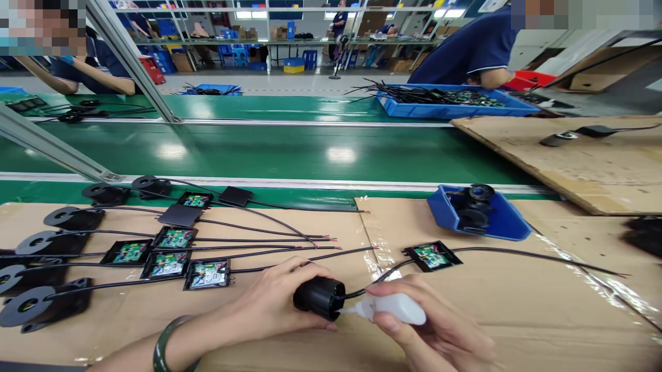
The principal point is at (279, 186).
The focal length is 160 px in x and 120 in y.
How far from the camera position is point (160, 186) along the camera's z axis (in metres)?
0.409

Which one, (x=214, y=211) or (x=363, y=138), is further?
(x=363, y=138)

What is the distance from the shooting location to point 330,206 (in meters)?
0.394

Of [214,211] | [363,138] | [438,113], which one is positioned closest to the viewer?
[214,211]

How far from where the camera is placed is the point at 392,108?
0.718 meters

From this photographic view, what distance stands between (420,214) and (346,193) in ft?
0.572

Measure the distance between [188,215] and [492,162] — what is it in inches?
37.17

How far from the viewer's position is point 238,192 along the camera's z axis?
1.323ft

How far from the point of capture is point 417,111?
0.713 meters

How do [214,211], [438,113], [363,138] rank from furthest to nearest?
1. [438,113]
2. [363,138]
3. [214,211]

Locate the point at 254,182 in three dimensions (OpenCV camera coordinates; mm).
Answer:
(-69, -14, 446)

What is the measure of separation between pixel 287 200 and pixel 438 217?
13.36 inches

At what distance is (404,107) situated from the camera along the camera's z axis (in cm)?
70.5

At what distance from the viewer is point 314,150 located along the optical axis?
555 millimetres

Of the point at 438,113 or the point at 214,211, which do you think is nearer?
the point at 214,211

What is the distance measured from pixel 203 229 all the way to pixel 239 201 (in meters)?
0.110

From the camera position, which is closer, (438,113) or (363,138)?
(363,138)

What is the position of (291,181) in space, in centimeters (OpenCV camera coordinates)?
(3.2, -1.8, 45.5)

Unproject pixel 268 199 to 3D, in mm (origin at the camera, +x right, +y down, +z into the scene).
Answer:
(-28, 42, 401)

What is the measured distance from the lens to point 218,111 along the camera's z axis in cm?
367.4

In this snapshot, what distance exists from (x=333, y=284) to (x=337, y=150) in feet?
1.652

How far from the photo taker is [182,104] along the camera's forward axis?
375.4 centimetres

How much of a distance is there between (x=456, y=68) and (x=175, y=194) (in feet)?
5.320
